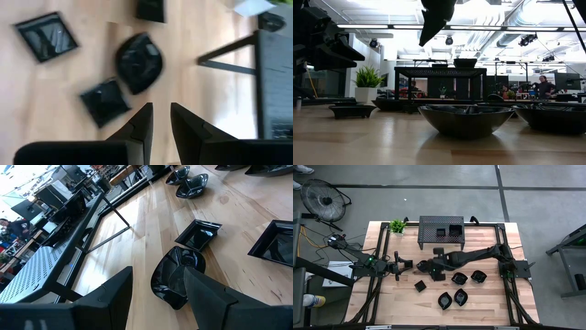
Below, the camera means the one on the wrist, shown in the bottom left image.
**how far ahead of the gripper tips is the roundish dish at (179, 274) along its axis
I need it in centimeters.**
About 11.0 cm.

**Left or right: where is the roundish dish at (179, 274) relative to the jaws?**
Right.

